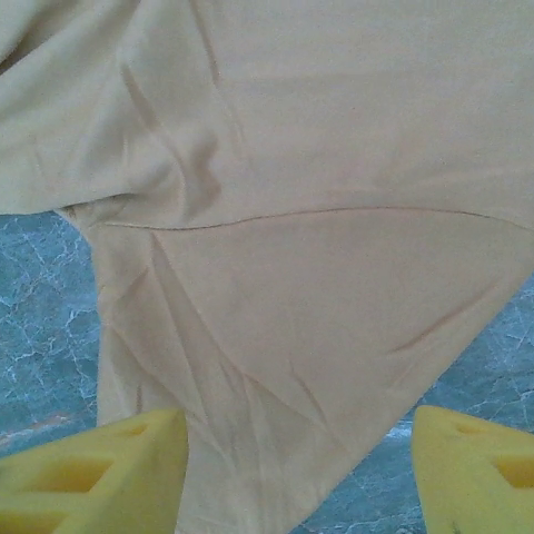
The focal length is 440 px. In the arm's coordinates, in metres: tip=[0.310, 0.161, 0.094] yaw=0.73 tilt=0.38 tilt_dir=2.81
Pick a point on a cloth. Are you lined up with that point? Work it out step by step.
Cloth: pixel (315, 278)
Going straight down, the gripper lands at: (335, 329)
Offset right in the picture ≈ -0.008 m
Offset up in the picture ≈ 0.019 m
Picture right, in the arm's axes = (cos(yaw), sin(yaw)) = (cos(0.73), sin(0.73)) = (0.745, 0.667)
Picture up, in the arm's axes = (-sin(yaw), cos(yaw)) = (-0.667, 0.745)
Move = offset right × picture right + offset up × picture up = -0.008 × (0.745, 0.667) + 0.019 × (-0.667, 0.745) = (-0.019, 0.009) m
Target = tip + move = (0.310, 0.161) + (-0.019, 0.009) = (0.291, 0.170) m
Length of the move = √((-0.019)² + 0.009²) = 0.021 m
Lined up (within 0.02 m)? 0.021 ≥ 0.02, so no
